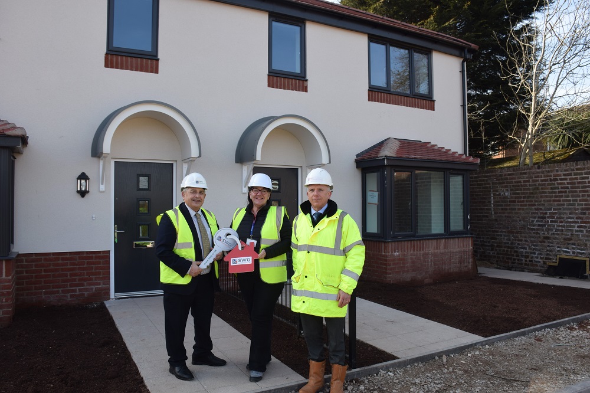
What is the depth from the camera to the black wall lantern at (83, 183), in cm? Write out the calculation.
Edge pixels: (83, 172), (83, 197)
Actual size across the view ≈ 39.0 cm
Size in the image = 197 − 172 = 25 px
Focal length ≈ 440 px
Distance from the camera = focal length × actual size ÷ size in the image = 440 × 39.0 ÷ 25 = 686.4 cm
